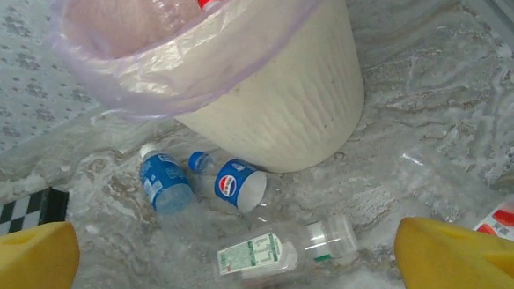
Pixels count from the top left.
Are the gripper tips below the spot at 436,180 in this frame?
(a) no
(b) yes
b
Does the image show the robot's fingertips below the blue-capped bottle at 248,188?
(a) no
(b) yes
b
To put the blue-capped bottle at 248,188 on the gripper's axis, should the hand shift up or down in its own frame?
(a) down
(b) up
a
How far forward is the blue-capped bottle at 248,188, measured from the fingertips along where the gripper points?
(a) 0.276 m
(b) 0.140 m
a
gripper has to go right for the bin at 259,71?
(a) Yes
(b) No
a
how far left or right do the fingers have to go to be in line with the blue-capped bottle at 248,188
0.019 m right
